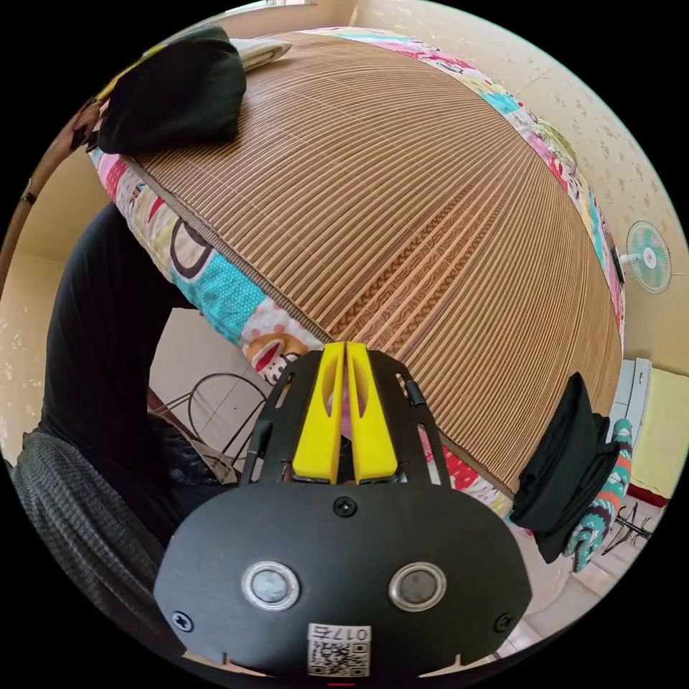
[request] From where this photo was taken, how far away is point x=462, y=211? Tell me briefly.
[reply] Along the camera's viewing axis, point x=462, y=211 is 0.279m out.
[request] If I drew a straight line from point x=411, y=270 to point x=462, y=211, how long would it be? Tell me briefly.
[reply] Point x=411, y=270 and point x=462, y=211 are 0.182m apart.
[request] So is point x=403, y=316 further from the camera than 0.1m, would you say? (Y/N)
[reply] Y
